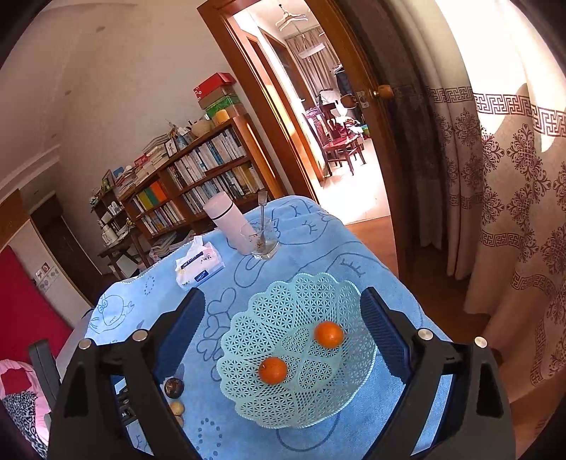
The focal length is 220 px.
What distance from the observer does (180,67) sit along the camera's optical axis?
1148mm

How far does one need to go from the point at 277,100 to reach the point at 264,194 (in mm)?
1217

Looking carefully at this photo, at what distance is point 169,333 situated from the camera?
7.3 cm

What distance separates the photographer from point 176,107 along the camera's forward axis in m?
1.332

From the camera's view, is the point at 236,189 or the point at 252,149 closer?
the point at 252,149

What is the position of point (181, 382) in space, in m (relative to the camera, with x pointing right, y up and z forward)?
(-0.172, -0.261, 0.282)

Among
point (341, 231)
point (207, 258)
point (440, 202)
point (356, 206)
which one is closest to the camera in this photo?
point (341, 231)

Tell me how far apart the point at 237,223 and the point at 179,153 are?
1.235 m

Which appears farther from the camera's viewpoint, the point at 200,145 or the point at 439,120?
the point at 200,145

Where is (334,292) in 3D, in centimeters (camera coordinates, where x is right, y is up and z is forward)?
(7.3, -8.3, 28.4)

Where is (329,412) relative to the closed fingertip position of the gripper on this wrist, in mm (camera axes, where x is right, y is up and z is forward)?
(46, -138, 23)

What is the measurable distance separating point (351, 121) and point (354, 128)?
162mm

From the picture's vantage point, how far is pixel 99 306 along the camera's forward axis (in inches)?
19.25

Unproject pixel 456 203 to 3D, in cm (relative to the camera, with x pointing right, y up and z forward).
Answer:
(68.8, 11.1, 64.3)

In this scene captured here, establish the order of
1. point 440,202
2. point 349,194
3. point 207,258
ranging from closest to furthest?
point 207,258
point 440,202
point 349,194

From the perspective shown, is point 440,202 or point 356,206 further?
point 356,206

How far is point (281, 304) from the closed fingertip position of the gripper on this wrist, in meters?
0.209

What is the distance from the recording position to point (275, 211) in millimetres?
603

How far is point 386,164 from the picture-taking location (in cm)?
64.4

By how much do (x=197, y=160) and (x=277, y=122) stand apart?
0.628 m

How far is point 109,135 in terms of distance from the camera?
1.624 metres

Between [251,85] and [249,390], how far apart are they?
1528 millimetres

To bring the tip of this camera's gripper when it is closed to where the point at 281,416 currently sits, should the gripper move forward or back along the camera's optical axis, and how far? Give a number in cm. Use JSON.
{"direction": "forward", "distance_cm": 5.1}

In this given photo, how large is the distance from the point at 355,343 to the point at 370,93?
0.676 metres

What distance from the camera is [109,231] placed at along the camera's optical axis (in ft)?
7.156

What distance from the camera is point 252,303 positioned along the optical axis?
324 millimetres

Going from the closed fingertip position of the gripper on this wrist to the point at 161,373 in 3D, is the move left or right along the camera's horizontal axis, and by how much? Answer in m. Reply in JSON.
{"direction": "left", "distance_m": 0.045}
